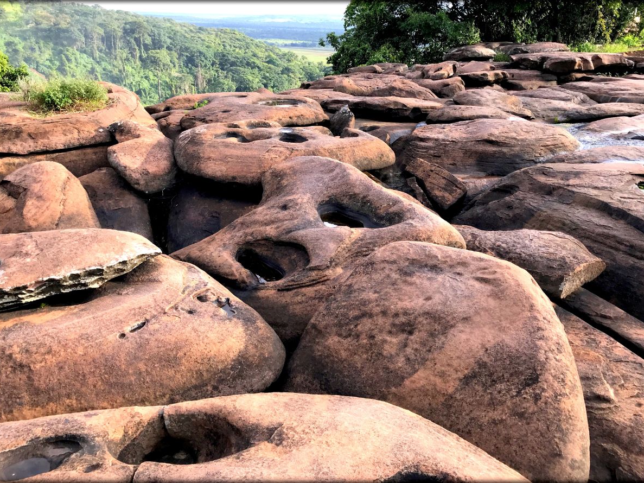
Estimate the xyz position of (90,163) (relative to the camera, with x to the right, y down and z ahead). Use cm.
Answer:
(-346, -116, 740)

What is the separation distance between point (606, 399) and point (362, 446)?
2.12m

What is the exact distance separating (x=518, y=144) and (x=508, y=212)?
6.94ft

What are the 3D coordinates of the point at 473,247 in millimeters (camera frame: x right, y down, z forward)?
(1524, 63, 4974)

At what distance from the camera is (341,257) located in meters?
4.49

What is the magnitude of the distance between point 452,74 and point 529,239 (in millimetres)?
11283

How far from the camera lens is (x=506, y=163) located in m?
7.67

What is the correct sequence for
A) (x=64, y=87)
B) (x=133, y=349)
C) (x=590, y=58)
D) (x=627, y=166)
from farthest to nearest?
(x=590, y=58), (x=64, y=87), (x=627, y=166), (x=133, y=349)

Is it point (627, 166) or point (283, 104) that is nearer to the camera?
point (627, 166)

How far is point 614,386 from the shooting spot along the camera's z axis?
12.0 feet

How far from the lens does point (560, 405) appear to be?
281 centimetres

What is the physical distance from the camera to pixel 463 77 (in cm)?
1416

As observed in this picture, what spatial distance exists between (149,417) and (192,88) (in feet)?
182

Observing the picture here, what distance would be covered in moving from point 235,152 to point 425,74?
10132mm

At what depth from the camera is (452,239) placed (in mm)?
4584

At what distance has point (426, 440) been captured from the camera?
242cm

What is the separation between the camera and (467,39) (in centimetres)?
2205

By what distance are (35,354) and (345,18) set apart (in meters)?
25.2

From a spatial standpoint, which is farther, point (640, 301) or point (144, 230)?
point (144, 230)

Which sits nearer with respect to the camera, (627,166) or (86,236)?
(86,236)

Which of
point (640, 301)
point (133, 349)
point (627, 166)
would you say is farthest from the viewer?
point (627, 166)

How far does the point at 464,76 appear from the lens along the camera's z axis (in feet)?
46.4

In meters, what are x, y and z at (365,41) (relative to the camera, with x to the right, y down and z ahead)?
(2.14, -9.73, 24.06)
